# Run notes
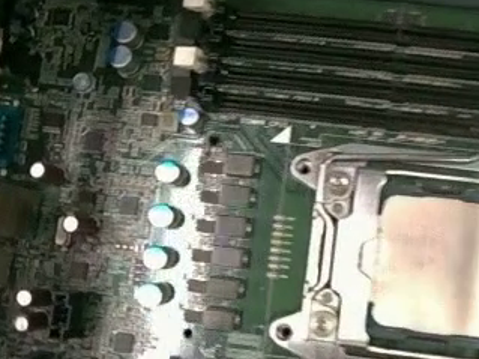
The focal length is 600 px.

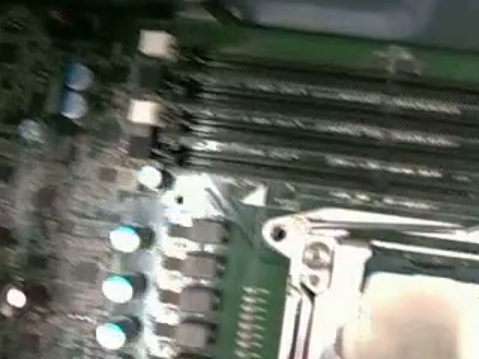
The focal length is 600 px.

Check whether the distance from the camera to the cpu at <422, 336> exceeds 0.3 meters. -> nope
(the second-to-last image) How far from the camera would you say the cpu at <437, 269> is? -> 0.187 meters
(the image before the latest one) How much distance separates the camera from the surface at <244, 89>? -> 0.212 meters
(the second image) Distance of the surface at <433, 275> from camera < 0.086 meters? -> nope
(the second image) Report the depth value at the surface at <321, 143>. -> 0.184 meters
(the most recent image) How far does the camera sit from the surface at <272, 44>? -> 0.189 meters
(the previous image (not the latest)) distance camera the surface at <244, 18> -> 0.214 meters
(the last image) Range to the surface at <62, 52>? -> 0.202 meters
